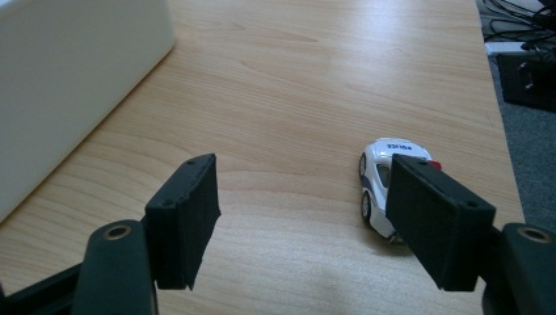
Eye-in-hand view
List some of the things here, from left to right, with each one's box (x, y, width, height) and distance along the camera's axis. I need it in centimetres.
- white box: [0, 0, 174, 220], 15.9 cm
- white toy police car: [359, 138, 80, 105], 16.0 cm
- white box: [485, 42, 51, 14], 125.1 cm

